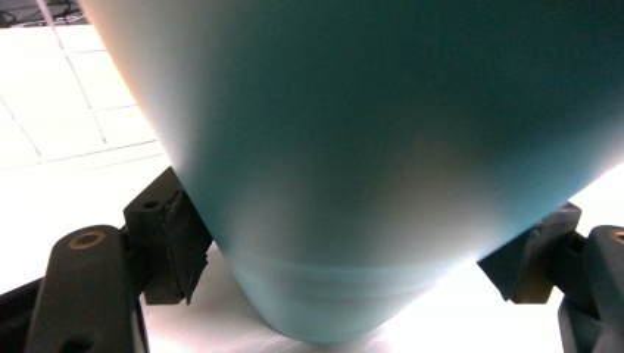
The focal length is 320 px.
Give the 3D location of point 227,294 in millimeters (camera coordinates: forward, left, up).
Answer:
(129, 34, -48)

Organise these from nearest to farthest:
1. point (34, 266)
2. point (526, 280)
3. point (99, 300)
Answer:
point (99, 300) → point (526, 280) → point (34, 266)

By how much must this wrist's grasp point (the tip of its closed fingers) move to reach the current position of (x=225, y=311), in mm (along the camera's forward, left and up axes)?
(14, 44, -51)

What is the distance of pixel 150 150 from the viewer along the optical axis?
0.177 meters

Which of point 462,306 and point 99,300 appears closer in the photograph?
point 99,300

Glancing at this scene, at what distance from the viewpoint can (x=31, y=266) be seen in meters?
0.120

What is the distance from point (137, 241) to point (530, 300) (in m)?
0.098

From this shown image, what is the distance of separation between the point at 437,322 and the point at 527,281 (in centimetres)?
6.1

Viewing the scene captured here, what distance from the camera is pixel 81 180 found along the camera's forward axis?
0.517 feet

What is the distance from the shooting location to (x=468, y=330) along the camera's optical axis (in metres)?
0.129

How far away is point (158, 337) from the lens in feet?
0.378

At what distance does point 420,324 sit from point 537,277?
62 millimetres

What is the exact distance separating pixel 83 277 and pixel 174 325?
0.071m

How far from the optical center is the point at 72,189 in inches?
6.07

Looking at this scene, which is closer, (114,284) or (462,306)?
(114,284)

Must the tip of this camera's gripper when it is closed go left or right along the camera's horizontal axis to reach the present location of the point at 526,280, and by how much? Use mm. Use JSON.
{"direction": "right", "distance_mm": 43}

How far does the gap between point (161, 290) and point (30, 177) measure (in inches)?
5.00

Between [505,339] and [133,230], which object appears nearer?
[133,230]

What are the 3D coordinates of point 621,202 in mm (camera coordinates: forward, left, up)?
(195, -190, -16)

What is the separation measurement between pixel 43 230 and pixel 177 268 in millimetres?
100

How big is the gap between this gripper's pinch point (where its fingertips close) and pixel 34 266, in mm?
120

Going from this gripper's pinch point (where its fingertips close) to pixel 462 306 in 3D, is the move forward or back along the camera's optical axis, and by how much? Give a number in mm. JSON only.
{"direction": "forward", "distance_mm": 24}

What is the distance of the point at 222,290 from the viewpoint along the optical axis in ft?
0.428

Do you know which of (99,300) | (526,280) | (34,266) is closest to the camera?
(99,300)

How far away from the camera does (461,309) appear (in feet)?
0.441

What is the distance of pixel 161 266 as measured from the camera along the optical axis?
3.02 inches

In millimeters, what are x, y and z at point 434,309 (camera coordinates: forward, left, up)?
(133, -51, -55)
